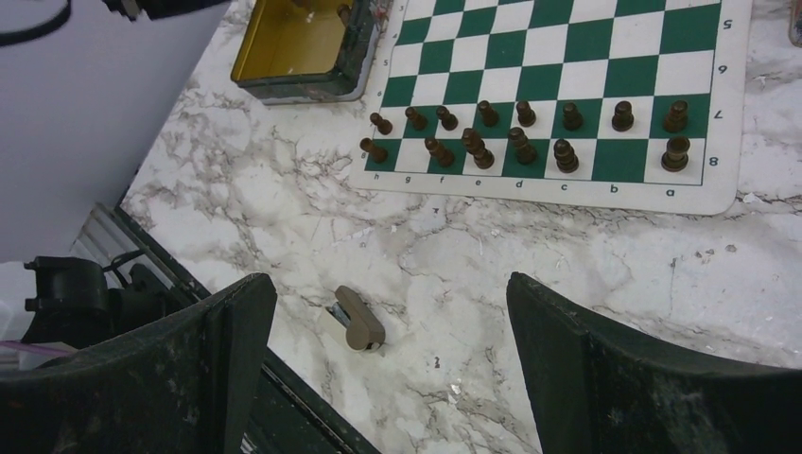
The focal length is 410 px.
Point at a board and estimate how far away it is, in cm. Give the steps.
Location: (591, 54)
Endpoints: (374, 81), (742, 108)
Size in the image = √((742 - 374)² + (108 - 81)²) = 369 px
Physical size ≈ 33.4 cm
Depth = focal length × physical size / size in the image = 410 × 33.4 / 369 = 37.1 cm
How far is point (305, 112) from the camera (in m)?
0.507
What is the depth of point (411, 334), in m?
0.368
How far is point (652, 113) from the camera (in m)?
0.320
